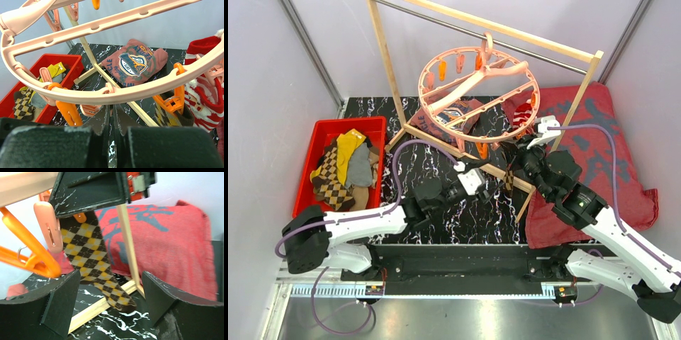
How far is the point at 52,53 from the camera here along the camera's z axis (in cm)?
86.3

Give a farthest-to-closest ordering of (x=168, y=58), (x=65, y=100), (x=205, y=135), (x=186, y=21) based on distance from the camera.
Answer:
(x=168, y=58)
(x=186, y=21)
(x=65, y=100)
(x=205, y=135)

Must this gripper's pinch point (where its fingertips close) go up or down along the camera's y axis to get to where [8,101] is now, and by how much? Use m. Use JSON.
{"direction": "down", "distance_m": 0.060}

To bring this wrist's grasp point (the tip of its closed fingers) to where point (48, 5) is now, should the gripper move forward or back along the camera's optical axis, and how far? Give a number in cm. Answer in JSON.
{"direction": "forward", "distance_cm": 4.3}

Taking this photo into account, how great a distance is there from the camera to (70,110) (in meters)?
0.155

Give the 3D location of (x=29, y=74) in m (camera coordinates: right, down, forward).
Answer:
(-0.098, -0.012, 0.157)

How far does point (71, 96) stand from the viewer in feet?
0.377

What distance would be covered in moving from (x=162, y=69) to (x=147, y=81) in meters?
0.091

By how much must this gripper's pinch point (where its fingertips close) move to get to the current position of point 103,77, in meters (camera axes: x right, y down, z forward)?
(-0.048, -0.060, 0.522)

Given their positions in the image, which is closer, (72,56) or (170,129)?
(170,129)

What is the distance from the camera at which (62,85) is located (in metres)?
0.605

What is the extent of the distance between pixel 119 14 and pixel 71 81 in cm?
54.5

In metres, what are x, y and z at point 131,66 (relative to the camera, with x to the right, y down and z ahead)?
(0.083, -0.087, 0.621)

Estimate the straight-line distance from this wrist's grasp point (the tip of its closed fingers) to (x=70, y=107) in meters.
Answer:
0.046

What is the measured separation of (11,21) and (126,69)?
1.530ft

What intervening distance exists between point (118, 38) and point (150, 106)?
1.427 feet

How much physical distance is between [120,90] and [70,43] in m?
0.931

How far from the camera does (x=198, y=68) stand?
0.352 ft

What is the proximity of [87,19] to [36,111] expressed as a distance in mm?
532

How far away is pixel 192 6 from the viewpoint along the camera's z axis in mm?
494

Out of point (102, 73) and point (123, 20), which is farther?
point (102, 73)

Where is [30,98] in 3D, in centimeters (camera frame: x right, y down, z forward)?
(-38.7, 6.1, 63.8)

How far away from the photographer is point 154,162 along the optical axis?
0.030 m

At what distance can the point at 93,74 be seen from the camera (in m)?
0.699

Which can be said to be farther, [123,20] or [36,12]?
[36,12]

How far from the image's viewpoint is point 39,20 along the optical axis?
29.58 inches

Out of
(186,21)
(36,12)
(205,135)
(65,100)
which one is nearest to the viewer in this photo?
(205,135)
